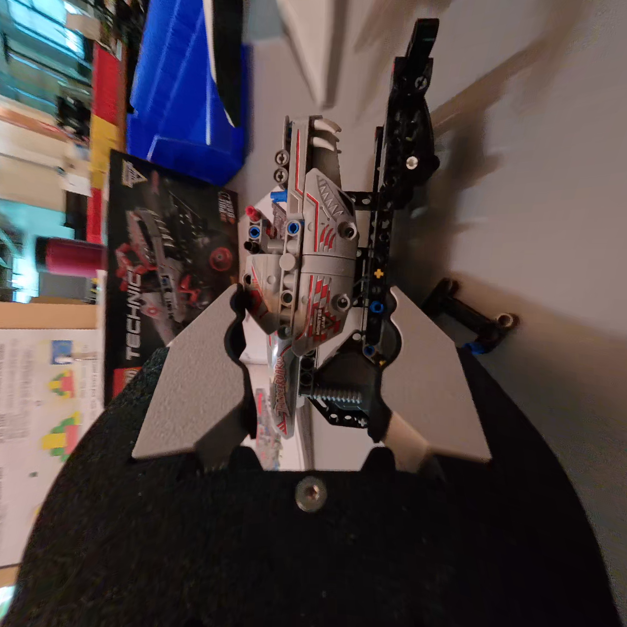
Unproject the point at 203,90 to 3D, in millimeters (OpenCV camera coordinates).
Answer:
(-186, -375, 443)

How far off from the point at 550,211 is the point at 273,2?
17.3 centimetres

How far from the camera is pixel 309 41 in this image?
0.242 feet

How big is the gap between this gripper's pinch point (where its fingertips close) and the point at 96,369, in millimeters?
354

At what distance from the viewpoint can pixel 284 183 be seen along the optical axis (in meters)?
0.12

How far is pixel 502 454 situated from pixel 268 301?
99 millimetres

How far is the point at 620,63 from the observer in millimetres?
103

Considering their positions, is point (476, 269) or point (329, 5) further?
point (476, 269)

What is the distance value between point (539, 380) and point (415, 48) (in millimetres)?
149

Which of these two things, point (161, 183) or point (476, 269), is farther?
point (161, 183)

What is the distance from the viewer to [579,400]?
0.11 meters

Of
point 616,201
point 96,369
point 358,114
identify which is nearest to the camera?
point 616,201

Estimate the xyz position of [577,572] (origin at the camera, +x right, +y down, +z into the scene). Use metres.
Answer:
(0.044, 0.043, 0.044)

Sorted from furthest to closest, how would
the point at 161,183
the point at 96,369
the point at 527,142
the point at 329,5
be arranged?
the point at 96,369, the point at 161,183, the point at 527,142, the point at 329,5

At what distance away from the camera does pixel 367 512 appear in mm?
47

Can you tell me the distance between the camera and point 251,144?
337 mm

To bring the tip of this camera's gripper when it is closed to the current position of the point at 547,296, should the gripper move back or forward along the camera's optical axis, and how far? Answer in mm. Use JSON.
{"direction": "back", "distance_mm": 36}

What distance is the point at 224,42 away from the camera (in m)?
0.14

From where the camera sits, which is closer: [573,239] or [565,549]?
[565,549]

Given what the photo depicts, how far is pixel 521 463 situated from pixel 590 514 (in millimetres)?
90

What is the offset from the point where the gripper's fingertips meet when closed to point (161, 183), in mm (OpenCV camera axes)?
(-173, -134, 147)

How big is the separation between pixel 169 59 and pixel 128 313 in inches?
15.91

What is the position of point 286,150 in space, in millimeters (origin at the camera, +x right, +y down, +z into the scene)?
(-13, -77, 124)

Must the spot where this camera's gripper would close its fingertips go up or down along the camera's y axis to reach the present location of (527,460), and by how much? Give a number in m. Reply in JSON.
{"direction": "down", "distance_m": 0.048}

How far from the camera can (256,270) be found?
127mm

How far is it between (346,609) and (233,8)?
21.8cm

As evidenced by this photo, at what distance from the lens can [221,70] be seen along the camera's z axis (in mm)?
143
